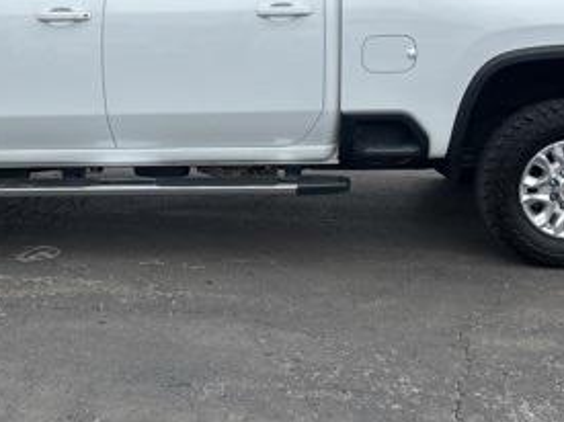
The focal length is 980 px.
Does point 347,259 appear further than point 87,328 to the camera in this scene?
Yes

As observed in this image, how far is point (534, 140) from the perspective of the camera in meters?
5.13

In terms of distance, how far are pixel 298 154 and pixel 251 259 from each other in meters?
0.66

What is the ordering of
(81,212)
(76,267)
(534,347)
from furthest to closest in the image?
(81,212) → (76,267) → (534,347)

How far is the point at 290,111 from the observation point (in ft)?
16.7

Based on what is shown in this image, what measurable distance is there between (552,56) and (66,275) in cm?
271

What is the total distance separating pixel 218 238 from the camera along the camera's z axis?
5804mm

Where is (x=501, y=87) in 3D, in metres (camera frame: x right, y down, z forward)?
(1.15, -0.66, 5.30)

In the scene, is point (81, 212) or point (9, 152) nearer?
point (9, 152)

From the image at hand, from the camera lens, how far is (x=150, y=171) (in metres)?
5.28

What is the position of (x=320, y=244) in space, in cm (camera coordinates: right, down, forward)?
(22, 19, 574)

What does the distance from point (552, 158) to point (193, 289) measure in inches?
77.4

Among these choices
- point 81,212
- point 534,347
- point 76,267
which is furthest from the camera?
point 81,212

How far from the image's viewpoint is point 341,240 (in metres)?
5.84

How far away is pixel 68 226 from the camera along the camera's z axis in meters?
5.96

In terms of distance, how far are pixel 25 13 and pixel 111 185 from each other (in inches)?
38.7

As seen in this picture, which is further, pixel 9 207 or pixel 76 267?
pixel 9 207

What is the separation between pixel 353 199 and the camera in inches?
268

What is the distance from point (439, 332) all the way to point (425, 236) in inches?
60.5

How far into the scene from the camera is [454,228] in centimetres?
617

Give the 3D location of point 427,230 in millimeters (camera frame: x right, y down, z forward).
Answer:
(874, 111, 6096)

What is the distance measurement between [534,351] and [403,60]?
1582 mm

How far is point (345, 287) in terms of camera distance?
5025mm
